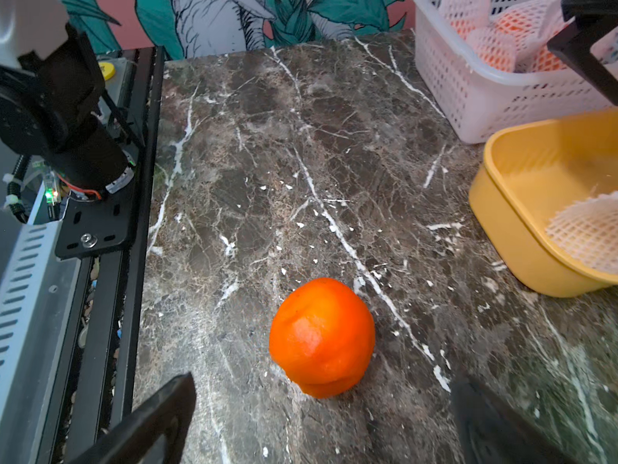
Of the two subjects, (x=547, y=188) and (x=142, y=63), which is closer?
(x=547, y=188)

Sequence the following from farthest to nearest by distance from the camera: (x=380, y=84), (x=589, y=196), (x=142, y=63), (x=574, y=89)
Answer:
(x=142, y=63) → (x=380, y=84) → (x=589, y=196) → (x=574, y=89)

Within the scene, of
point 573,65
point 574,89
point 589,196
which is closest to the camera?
point 573,65

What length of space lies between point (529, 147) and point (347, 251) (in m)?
0.235

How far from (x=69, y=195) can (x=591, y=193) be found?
2.026 ft

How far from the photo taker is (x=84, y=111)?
0.256 m

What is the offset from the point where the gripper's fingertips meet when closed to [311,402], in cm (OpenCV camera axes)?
(-0.3, 7.4, 11.1)

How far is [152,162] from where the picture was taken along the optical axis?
1.165 ft

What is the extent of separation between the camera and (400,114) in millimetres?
384

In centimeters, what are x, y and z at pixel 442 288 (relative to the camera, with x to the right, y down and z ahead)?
(13.1, 5.2, 24.6)

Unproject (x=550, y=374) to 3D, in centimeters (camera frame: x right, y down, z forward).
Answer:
(20.3, 11.1, 20.4)

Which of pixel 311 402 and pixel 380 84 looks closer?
pixel 311 402

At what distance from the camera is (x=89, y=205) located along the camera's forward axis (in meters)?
0.303

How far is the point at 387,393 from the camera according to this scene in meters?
0.205

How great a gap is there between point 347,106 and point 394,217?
19.9 centimetres

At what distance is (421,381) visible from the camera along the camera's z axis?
0.680 ft

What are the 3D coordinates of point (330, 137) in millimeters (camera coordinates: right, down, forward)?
(32, -122, 364)

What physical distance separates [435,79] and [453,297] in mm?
296

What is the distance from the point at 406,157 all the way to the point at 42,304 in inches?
16.50

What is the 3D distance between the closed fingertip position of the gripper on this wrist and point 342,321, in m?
0.077

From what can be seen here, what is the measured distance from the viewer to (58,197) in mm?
315

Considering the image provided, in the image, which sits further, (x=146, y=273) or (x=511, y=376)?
(x=146, y=273)

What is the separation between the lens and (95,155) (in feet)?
0.926

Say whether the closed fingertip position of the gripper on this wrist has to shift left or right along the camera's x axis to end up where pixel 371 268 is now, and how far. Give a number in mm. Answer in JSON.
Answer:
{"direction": "right", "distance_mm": 59}

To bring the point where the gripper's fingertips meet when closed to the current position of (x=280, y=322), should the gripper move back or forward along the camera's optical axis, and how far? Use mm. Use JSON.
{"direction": "forward", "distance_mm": 87}

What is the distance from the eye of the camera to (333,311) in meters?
0.172

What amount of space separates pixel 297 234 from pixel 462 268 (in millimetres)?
173
